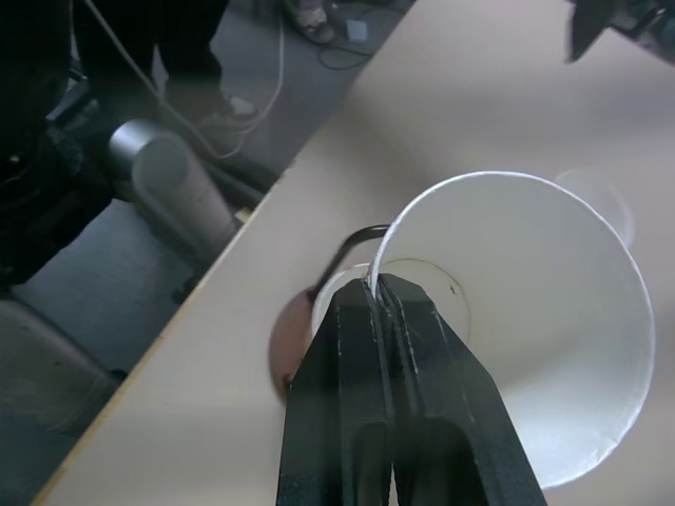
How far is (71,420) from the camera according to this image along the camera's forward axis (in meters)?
0.46

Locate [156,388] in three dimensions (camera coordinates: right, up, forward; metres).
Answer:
(-0.113, -0.085, 0.262)

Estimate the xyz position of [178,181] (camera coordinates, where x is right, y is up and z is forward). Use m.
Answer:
(-0.164, 0.077, 0.436)

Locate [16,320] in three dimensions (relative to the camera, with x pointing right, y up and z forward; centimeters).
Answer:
(-28.3, -5.9, 36.4)

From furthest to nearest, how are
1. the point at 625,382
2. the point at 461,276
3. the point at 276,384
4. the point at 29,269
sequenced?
the point at 29,269 > the point at 276,384 > the point at 461,276 > the point at 625,382

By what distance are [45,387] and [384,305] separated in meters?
0.47

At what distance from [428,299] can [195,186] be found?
426mm

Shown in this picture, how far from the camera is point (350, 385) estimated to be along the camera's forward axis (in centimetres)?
6.1

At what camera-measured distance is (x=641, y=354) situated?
9.5cm

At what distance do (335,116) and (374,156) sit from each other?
0.174 feet

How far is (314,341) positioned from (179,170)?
1.336 feet

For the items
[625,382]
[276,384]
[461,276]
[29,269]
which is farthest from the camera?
[29,269]

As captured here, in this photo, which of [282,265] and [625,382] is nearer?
[625,382]

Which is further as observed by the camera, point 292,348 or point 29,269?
point 29,269

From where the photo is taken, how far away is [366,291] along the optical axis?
8.4 cm

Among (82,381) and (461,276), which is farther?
(82,381)

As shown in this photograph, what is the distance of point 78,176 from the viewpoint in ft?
1.24

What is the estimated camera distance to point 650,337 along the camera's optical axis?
0.10m

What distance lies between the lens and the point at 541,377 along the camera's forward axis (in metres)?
0.12

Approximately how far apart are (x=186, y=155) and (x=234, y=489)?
326mm

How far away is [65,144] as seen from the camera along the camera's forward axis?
1.213ft

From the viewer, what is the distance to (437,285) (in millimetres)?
148

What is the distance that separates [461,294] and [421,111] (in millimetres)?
308
